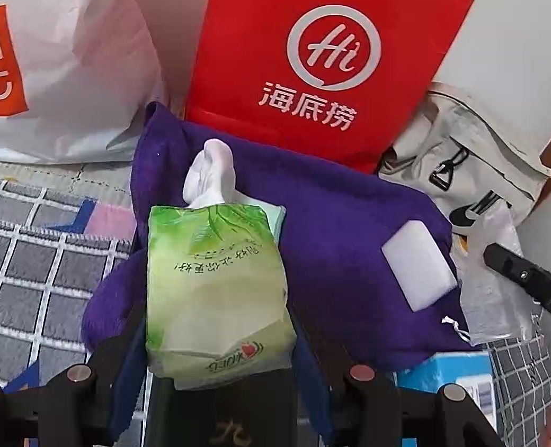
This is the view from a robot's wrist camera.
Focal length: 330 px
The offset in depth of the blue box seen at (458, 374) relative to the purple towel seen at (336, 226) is -12.3cm.
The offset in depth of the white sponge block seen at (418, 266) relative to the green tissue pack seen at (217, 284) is 20.6cm.
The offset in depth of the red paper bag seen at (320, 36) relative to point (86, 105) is 4.1cm.
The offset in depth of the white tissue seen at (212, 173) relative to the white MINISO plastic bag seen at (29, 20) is 10.5cm.
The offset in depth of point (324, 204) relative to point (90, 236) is 12.5cm.
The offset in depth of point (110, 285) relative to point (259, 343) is 7.6cm.
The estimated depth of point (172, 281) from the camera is 11.0cm.
